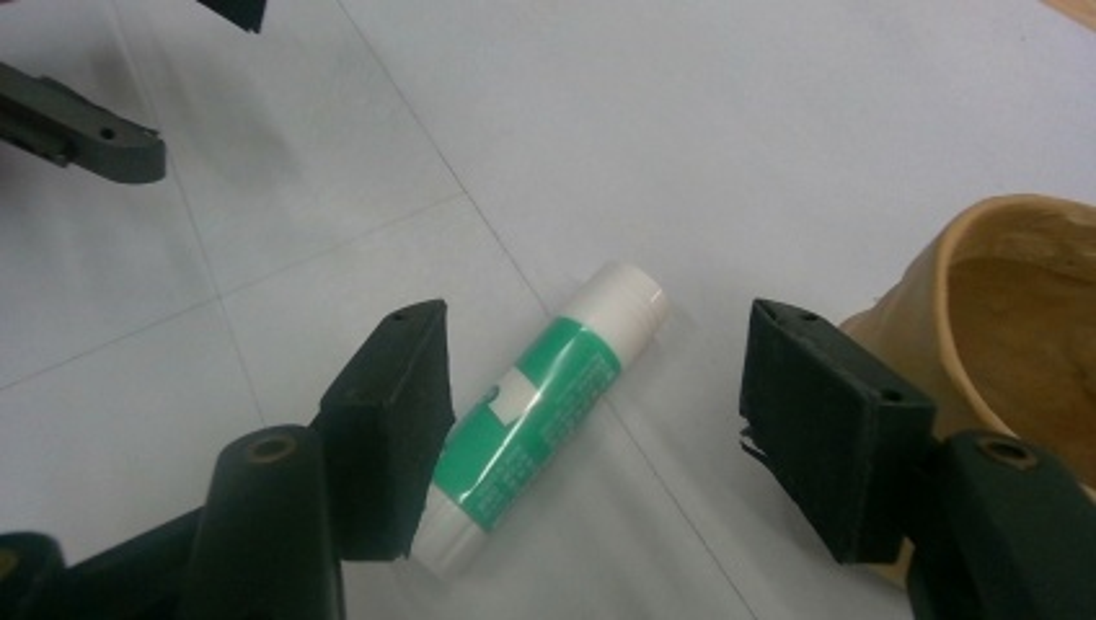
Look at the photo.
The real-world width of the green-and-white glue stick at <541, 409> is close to 2 centimeters.
